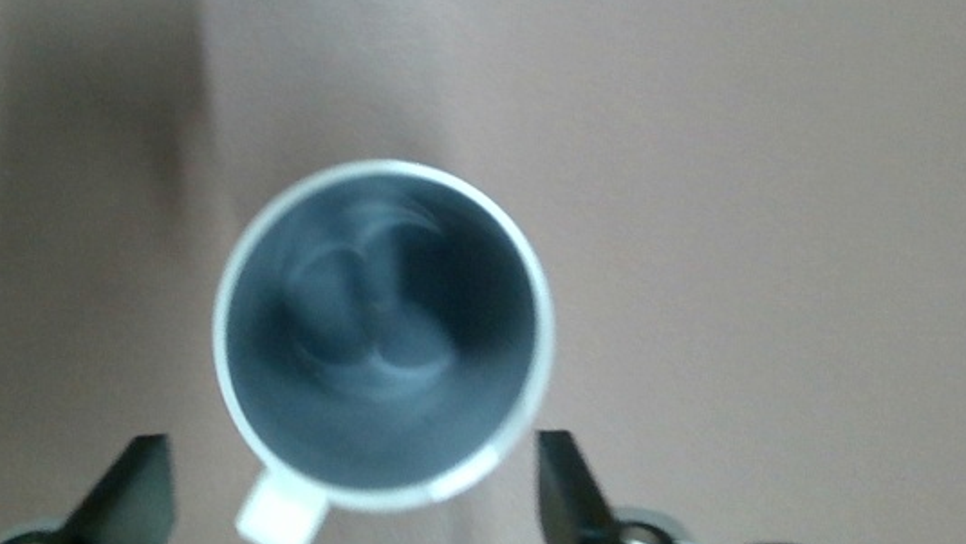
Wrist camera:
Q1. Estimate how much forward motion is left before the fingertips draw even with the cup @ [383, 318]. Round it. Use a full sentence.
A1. The cup @ [383, 318] lies ahead of the gripper tips, along the gripper axis, by 8 centimeters.

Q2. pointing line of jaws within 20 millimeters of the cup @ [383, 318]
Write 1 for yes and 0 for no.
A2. 1

